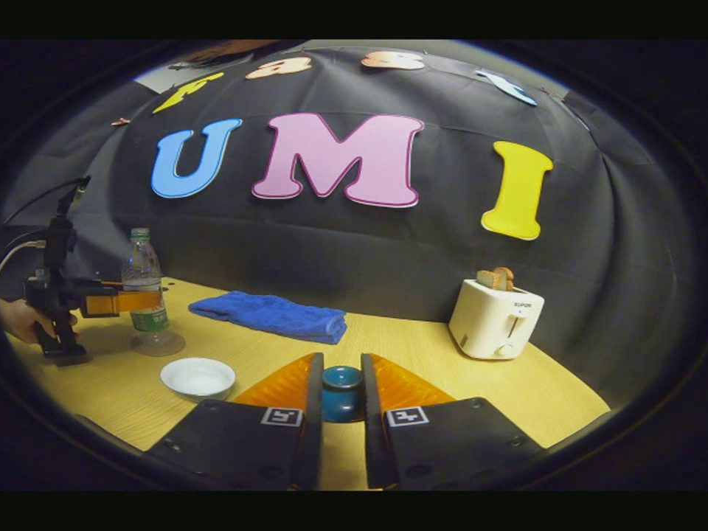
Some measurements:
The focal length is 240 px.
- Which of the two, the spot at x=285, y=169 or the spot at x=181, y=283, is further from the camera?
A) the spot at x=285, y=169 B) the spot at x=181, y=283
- B) the spot at x=181, y=283
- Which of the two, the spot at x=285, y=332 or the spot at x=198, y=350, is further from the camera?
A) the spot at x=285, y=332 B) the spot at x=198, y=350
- A) the spot at x=285, y=332
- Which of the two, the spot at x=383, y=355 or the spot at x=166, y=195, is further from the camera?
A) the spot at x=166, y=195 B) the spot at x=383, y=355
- A) the spot at x=166, y=195
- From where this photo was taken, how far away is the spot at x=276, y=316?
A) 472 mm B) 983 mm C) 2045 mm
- A) 472 mm
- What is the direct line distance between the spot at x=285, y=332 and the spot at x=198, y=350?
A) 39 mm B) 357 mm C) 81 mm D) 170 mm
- D) 170 mm
